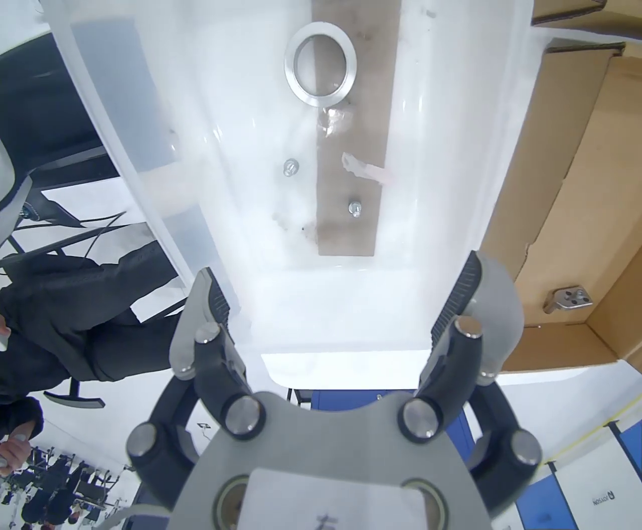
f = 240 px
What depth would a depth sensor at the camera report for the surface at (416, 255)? ~27.0 cm
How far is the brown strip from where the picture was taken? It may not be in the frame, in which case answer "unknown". ~19.3 cm
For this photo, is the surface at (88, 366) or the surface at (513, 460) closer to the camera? the surface at (513, 460)
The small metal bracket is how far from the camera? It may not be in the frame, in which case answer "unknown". ~28.2 cm
